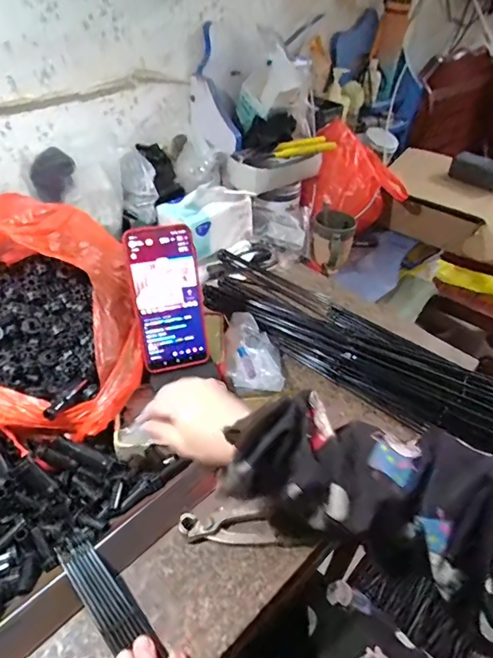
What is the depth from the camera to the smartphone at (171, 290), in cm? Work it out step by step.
Edges: (156, 225), (182, 368)
Actual size parallel to the image plane ≈ 16.8 cm
Size in pixels = √((182 − 156)² + (368 − 225)²) = 145 px
Focal length ≈ 440 px
Distance = focal length × actual size / size in pixels = 440 × 16.8 / 145 = 51.0 cm
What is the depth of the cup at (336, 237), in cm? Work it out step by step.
Edges: (327, 208), (327, 275)
Actual size parallel to the image plane ≈ 13.4 cm
Size in pixels = 275 − 208 = 67 px
Distance = focal length × actual size / size in pixels = 440 × 13.4 / 67 = 88.0 cm
